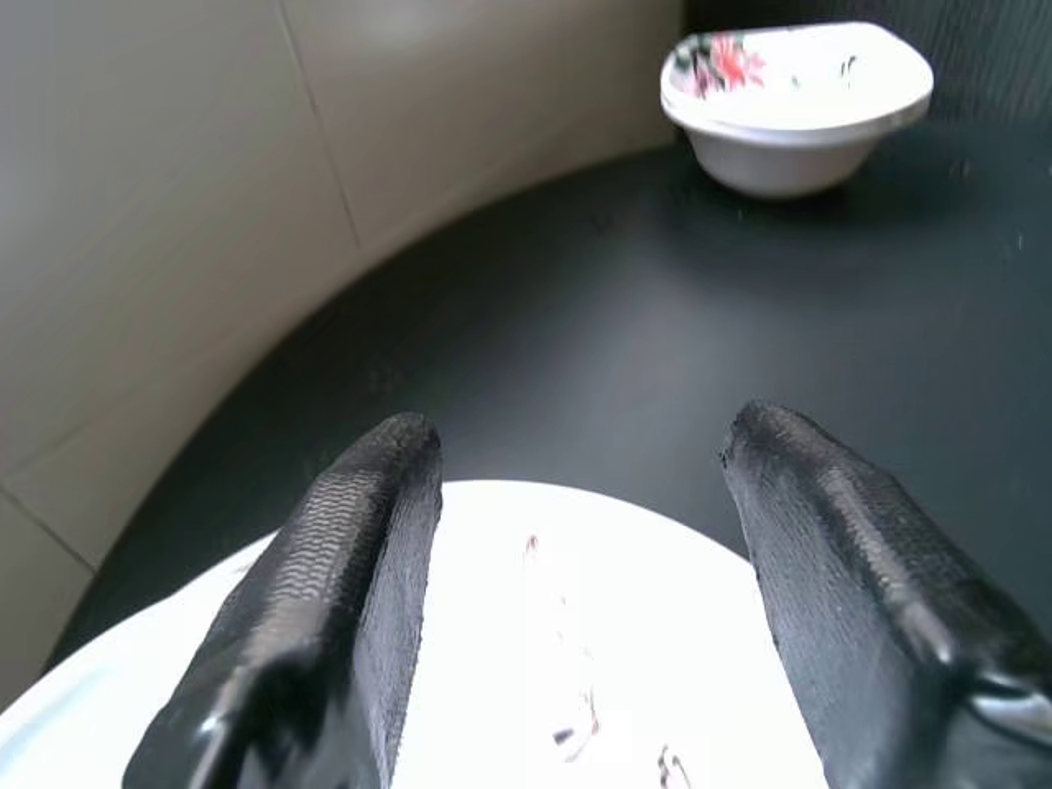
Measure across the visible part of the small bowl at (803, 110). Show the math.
Real size ≈ 12.0 cm
Edges: (671, 121), (930, 100)
Size in pixels = sqrt((930 - 671)^2 + (121 - 100)^2) = 260 px
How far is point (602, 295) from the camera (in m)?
0.320
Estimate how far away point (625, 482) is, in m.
0.231
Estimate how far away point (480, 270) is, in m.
0.354
